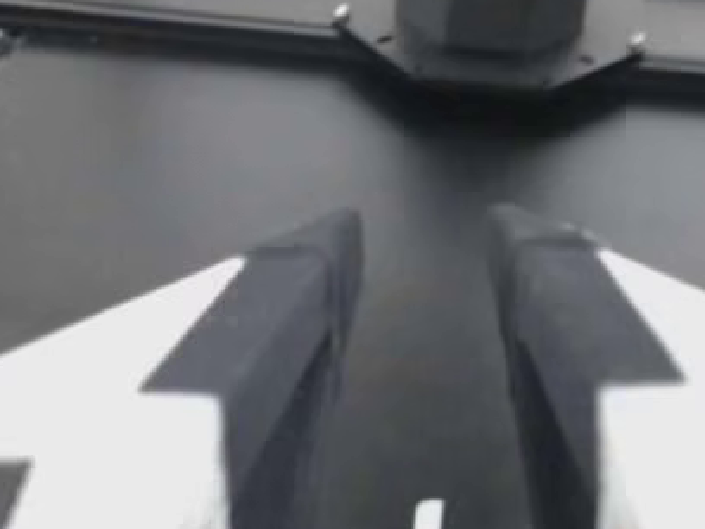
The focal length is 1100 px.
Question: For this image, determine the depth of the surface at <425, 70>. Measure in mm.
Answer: 668 millimeters.

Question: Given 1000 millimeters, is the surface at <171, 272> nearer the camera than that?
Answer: Yep.

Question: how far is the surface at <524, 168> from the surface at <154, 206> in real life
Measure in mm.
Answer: 208 millimeters.

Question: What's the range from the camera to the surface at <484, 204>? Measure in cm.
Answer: 60.0 centimeters.

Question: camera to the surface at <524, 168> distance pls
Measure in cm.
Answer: 62.8 centimeters.

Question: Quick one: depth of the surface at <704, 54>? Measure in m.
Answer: 0.734 meters.

